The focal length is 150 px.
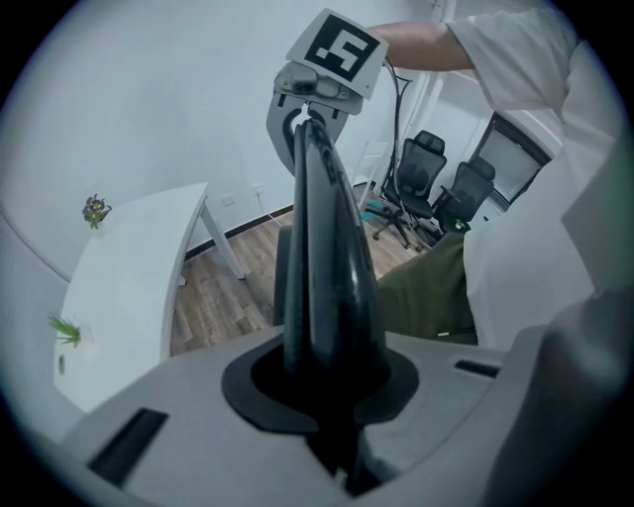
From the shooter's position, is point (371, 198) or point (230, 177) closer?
point (230, 177)

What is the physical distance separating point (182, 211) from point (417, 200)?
1.80 metres

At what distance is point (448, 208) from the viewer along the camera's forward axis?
1393mm

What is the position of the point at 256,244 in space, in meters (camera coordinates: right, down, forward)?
(-0.528, -0.061, 1.291)

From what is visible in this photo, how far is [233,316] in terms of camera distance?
0.91 meters

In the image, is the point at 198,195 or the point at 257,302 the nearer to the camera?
the point at 198,195

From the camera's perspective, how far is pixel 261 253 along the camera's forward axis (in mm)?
1243

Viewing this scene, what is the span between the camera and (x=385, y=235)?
1.63m

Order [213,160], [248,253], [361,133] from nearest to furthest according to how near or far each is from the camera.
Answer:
[213,160], [248,253], [361,133]

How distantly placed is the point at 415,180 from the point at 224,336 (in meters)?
2.29

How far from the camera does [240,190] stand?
105.6cm

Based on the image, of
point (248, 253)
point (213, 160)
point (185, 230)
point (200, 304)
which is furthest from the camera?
point (248, 253)

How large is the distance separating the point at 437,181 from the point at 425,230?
2.097ft

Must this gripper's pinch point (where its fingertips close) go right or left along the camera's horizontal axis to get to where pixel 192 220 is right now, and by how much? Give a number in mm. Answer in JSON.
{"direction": "left", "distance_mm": 390}

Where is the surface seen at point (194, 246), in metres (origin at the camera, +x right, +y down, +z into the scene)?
(-1.009, -0.040, 1.060)

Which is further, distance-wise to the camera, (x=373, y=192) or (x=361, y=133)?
(x=373, y=192)

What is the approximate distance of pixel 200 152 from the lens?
679mm

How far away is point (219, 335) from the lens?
81.1cm

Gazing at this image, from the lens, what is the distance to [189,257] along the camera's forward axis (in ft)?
3.54

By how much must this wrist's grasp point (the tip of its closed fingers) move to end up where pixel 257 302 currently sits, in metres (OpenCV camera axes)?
(-0.417, 0.313, 0.880)

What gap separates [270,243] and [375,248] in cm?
104.1

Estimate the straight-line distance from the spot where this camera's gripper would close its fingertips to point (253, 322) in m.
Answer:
1.00

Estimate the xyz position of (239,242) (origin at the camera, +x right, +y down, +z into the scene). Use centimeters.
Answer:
(-68.7, -8.0, 127.4)

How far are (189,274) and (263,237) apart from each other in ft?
2.35

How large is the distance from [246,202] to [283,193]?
38.2 centimetres

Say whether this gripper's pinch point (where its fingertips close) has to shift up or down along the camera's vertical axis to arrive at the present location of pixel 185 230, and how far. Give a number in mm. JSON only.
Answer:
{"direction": "up", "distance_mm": 112}

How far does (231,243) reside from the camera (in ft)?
4.12
